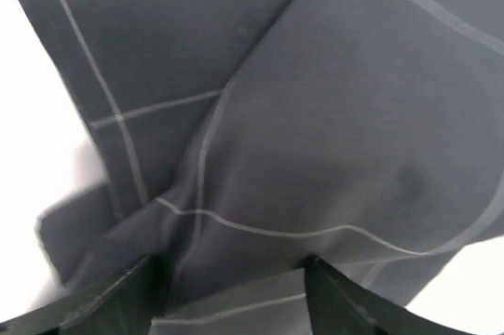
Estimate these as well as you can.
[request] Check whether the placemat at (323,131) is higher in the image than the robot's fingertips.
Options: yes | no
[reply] yes
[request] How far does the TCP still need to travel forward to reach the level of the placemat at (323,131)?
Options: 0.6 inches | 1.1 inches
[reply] 1.1 inches
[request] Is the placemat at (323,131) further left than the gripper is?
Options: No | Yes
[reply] No
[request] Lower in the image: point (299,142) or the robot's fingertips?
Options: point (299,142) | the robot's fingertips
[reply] the robot's fingertips
